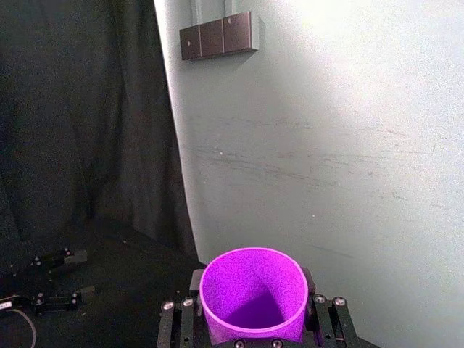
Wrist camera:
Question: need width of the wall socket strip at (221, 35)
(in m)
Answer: roughly 0.092 m

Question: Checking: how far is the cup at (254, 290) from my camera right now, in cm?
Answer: roughly 15.7 cm

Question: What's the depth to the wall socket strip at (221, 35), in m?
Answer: roughly 0.774 m

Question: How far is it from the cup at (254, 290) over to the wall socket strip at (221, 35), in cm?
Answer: roughly 76.0 cm

